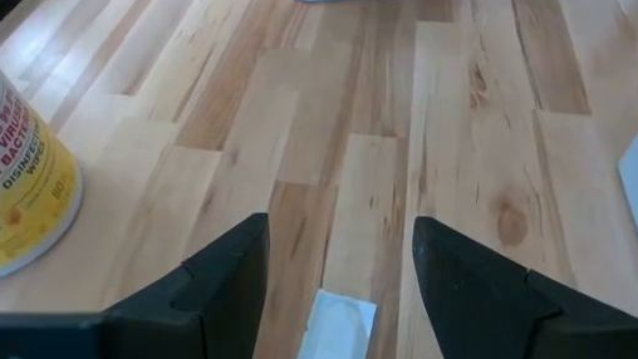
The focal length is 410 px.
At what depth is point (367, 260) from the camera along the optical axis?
0.801 feet

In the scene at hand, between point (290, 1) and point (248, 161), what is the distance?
0.20 meters

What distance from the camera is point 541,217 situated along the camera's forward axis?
25.6 cm

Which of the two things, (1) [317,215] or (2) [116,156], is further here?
(2) [116,156]

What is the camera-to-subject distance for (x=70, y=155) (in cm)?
27.1

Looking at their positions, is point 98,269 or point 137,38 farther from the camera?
point 137,38

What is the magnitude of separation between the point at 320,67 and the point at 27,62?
0.882ft

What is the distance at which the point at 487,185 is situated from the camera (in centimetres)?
27.1

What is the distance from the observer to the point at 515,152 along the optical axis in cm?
28.5

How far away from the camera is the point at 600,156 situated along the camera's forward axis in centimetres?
28.1

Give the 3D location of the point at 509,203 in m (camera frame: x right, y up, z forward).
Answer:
(0.122, -0.016, 0.263)

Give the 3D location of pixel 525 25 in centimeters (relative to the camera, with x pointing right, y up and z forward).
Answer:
(18.7, 13.9, 36.5)

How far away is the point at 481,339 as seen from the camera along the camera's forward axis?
7.5cm

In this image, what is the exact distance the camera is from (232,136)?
302 mm

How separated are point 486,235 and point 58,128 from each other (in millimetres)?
322

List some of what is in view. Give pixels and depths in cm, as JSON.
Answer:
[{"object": "pale strip wrapper", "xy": [329, 339], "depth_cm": 22.0}]

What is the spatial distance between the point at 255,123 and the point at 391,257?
143 mm
